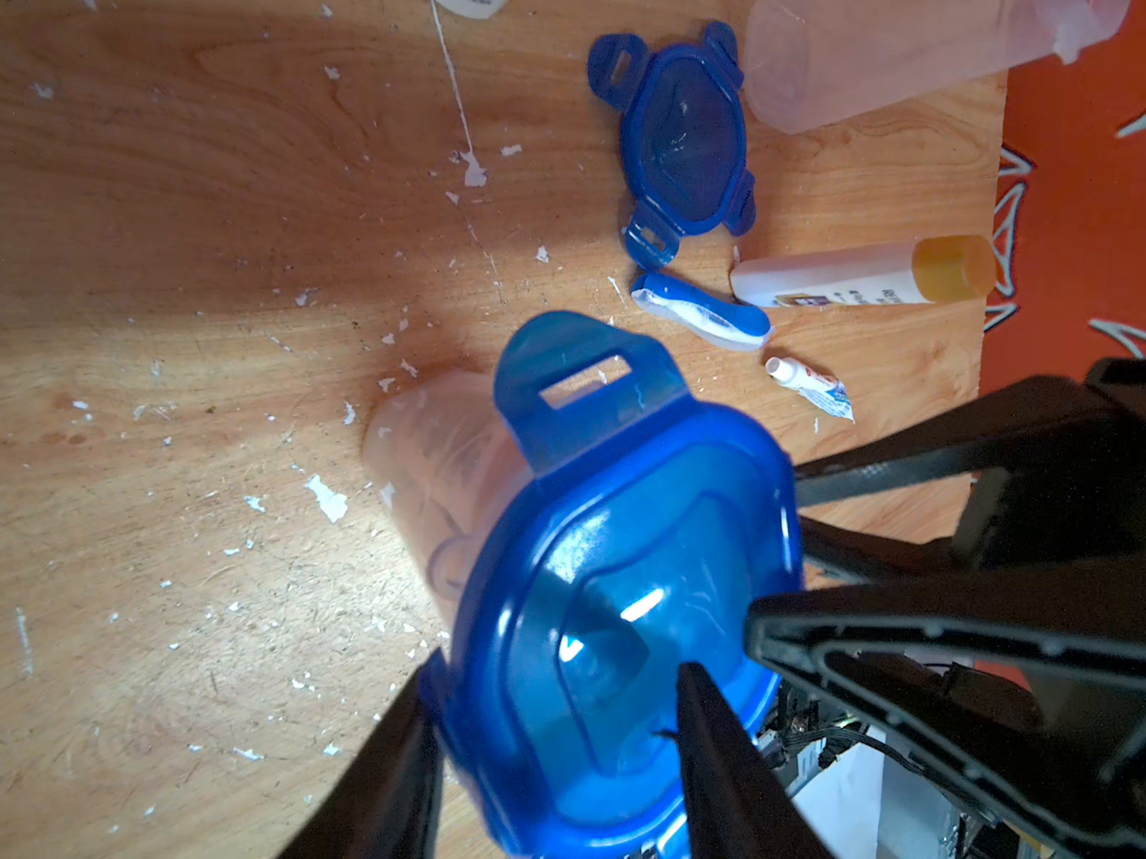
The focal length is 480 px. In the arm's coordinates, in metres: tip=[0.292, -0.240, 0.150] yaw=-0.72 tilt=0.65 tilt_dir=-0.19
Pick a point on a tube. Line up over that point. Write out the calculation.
Tube: pixel (810, 387)
Going straight down, the gripper lands at: (393, 498)
Offset right in the picture ≈ 0.268 m
Offset up in the picture ≈ 0.031 m
Picture right, in the arm's axes = (cos(yaw), sin(yaw)) = (cos(-0.72), sin(-0.72)) = (0.752, -0.659)
Picture up, in the arm's axes = (-sin(yaw), cos(yaw)) = (0.659, 0.752)
Move = offset right × picture right + offset up × picture up = 0.268 × (0.752, -0.659) + 0.031 × (0.659, 0.752) = (0.222, -0.153) m
New position = tip + move = (0.292, -0.240) + (0.222, -0.153) = (0.514, -0.393) m
Length of the move = √(0.222² + (-0.153)²) = 0.270 m
Lined up to begin with (within 0.02 m)? 0.270 ≥ 0.02, so no
